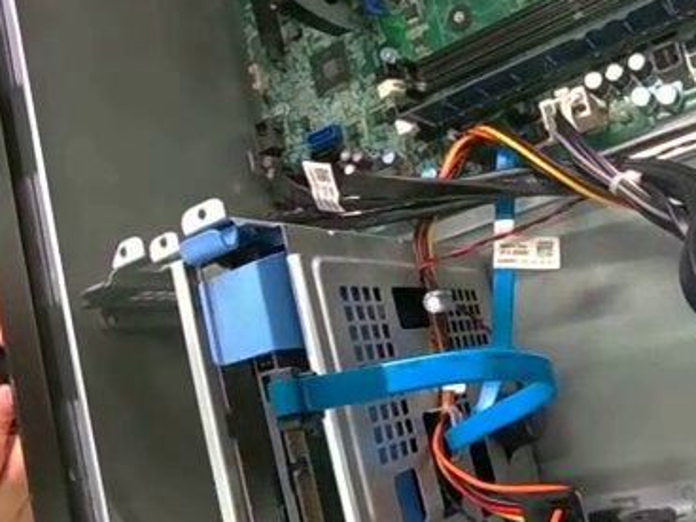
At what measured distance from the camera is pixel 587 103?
0.283m

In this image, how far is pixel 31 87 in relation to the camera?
26.5 centimetres

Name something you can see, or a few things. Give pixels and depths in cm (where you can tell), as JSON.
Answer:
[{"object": "blue data cable", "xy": [418, 381]}, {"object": "case wall", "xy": [103, 208], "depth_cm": 28.0}]

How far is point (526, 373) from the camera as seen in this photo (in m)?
0.182

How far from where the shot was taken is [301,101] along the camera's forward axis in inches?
15.36

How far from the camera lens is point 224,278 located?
223 millimetres

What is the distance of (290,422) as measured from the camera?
0.216m

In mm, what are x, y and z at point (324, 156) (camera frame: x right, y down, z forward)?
(-11, -51, 371)

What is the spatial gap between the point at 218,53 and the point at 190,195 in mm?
95

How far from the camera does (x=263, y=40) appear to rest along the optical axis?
396mm

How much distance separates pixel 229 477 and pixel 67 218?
105 millimetres

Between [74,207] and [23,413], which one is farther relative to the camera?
[74,207]

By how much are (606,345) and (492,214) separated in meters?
0.078

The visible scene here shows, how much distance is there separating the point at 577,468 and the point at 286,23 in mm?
263

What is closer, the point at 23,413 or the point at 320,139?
the point at 23,413

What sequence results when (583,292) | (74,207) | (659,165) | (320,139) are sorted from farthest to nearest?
(320,139) → (583,292) → (74,207) → (659,165)

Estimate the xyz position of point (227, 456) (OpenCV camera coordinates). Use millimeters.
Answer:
(-35, 58, 225)

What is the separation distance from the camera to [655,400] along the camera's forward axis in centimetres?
30.0
